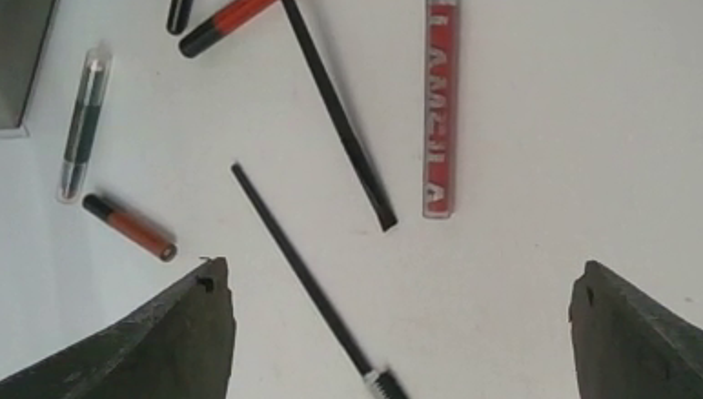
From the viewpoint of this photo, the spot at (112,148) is 0.56 metres away.
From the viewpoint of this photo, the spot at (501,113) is 0.33 metres away.
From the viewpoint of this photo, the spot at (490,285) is 0.34 metres away.
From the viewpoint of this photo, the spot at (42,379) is 0.09 metres away.
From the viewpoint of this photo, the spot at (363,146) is 0.39 metres away.
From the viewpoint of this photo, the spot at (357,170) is 0.38 metres away.
